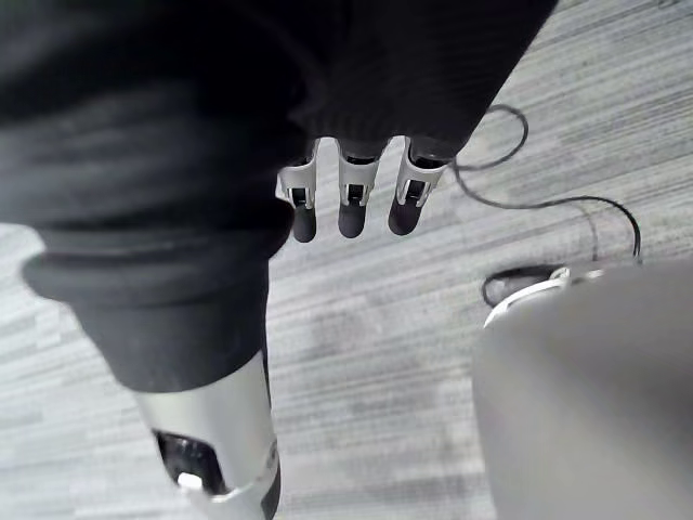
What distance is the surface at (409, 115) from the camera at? 83 mm.
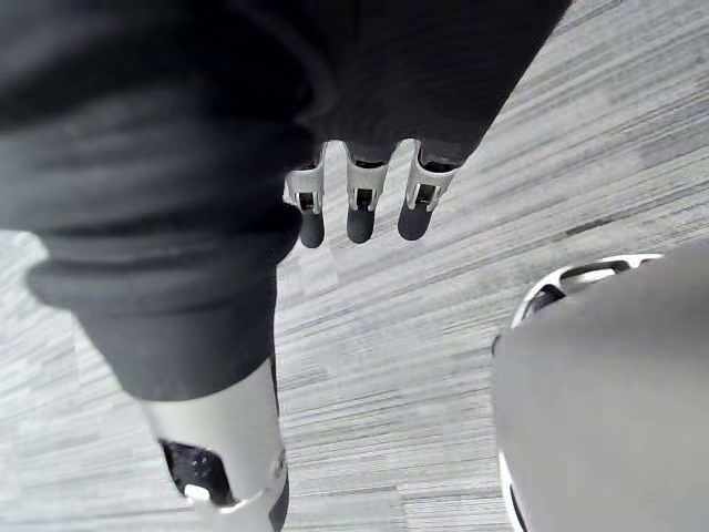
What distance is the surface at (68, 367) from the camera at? 1112 mm.
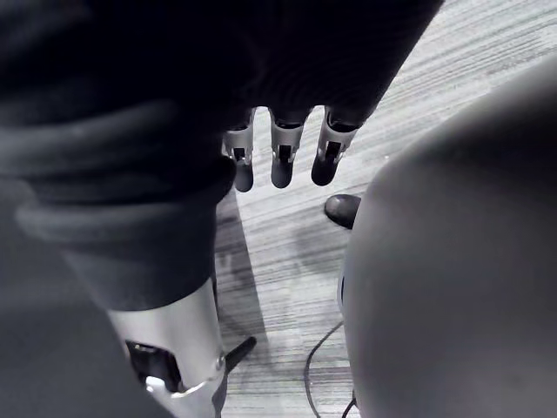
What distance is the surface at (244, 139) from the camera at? 137 mm.
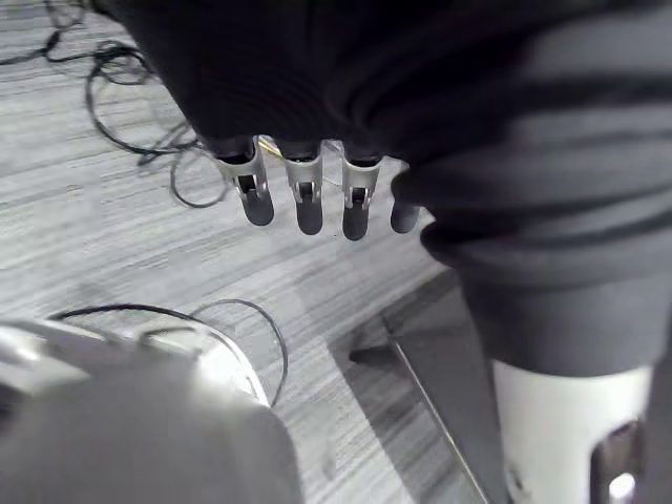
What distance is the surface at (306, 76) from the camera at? 65 mm.
